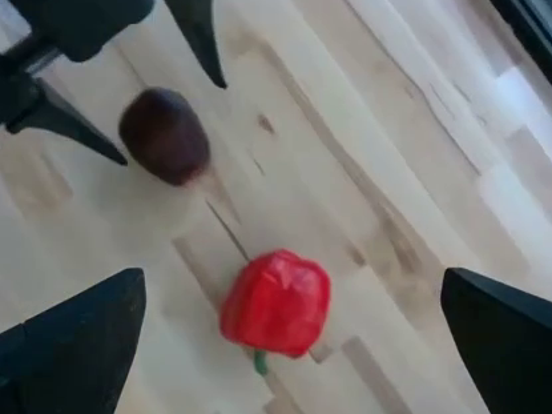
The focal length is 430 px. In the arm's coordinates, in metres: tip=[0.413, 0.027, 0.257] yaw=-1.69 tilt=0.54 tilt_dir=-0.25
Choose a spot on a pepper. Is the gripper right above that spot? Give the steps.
Pepper: at (279, 300)
Where the gripper would land: (259, 296)
Offset right in the image ≈ 0.014 m
Offset up in the image ≈ -0.002 m
Image right, in the arm's axes = (cos(yaw), sin(yaw)) = (cos(-1.69), sin(-1.69)) = (-0.119, -0.993)
Image up, in the arm's axes = (-sin(yaw), cos(yaw)) = (0.993, -0.119)
Move = offset right · image right + offset up · image up = 0.014 · (-0.119, -0.993) + (-0.002) · (0.993, -0.119) = (-0.004, -0.014) m
New position = tip + move = (0.413, 0.027) + (-0.004, -0.014) = (0.409, 0.013) m
Length of the move = √((-0.004)² + (-0.014)²) = 0.015 m
Lined up (within 0.02 m)? 0.015 < 0.02, so yes
